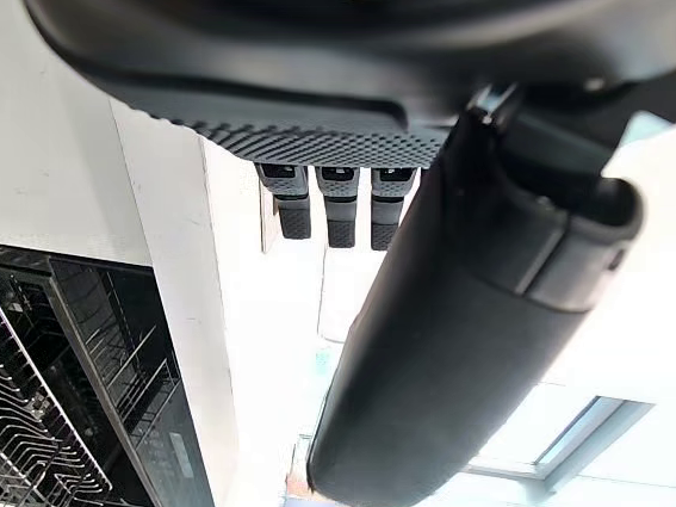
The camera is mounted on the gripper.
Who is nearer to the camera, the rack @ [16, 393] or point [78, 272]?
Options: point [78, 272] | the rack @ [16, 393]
point [78, 272]
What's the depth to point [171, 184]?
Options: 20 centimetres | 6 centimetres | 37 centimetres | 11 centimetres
20 centimetres
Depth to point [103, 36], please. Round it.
5 centimetres
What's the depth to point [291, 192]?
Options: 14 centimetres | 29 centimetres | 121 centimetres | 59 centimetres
14 centimetres
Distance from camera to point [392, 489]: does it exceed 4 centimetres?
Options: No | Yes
Yes
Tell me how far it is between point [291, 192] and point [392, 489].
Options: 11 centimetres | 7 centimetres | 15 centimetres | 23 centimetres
11 centimetres
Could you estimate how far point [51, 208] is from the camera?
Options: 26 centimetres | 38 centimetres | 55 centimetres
26 centimetres
